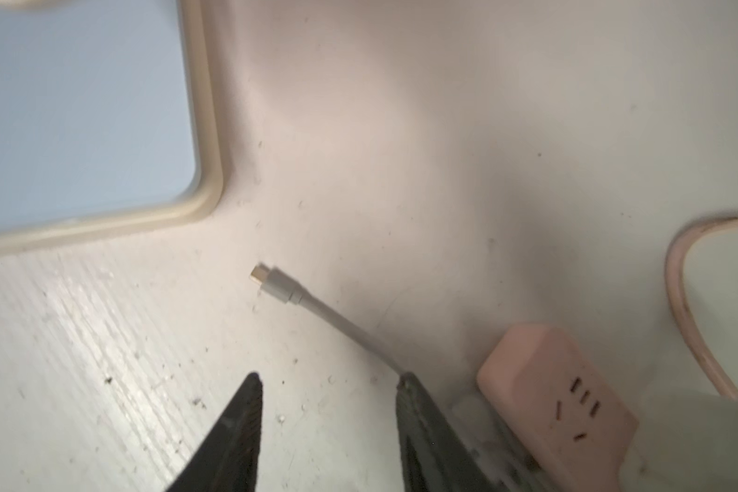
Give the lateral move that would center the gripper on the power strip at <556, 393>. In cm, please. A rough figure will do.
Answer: Right: 10 centimeters.
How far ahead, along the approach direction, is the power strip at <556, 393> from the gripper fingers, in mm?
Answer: 32 millimeters.
